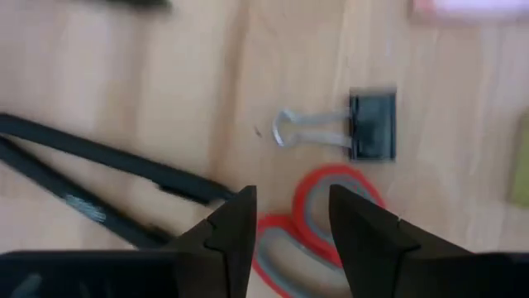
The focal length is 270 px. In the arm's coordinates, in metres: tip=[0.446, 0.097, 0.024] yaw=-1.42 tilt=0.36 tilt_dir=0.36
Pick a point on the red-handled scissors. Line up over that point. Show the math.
Red-handled scissors: at (294, 227)
Going straight down, the gripper lands at: (290, 186)
Offset right in the image ~ 0.002 m
Offset up in the image ~ -0.020 m
Image right, in the arm's axes = (cos(yaw), sin(yaw)) = (cos(-1.42), sin(-1.42)) = (0.150, -0.989)
Image up, in the arm's axes = (-sin(yaw), cos(yaw)) = (0.989, 0.150)
Move = offset right * image right + offset up * image up = 0.002 * (0.150, -0.989) + (-0.020) * (0.989, 0.150) = (-0.019, -0.005) m
New position = tip + move = (0.446, 0.097) + (-0.019, -0.005) = (0.427, 0.092) m
Length of the move = sqrt((-0.019)**2 + (-0.005)**2) = 0.01965 m
Lined up before moving (within 0.02 m)? 0.01965 < 0.02, so yes
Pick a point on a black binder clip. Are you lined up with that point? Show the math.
Black binder clip: at (368, 141)
Going straight down, the gripper lands at: (290, 186)
Offset right in the image ~ 0.037 m
Offset up in the image ~ 0.023 m
Image right, in the arm's axes = (cos(yaw), sin(yaw)) = (cos(-1.42), sin(-1.42)) = (0.150, -0.989)
Image up, in the arm's axes = (-sin(yaw), cos(yaw)) = (0.989, 0.150)
Move = offset right * image right + offset up * image up = 0.037 * (0.150, -0.989) + 0.023 * (0.989, 0.150) = (0.028, -0.033) m
New position = tip + move = (0.446, 0.097) + (0.028, -0.033) = (0.474, 0.064) m
Length of the move = sqrt(0.028**2 + (-0.033)**2) = 0.043 m
Lined up (within 0.02 m)? 0.043 >= 0.02, so no
